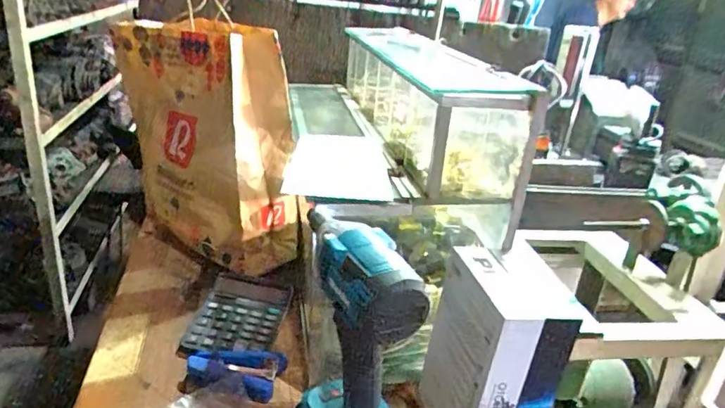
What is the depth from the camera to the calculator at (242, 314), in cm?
74.1
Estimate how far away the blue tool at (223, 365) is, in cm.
64.9
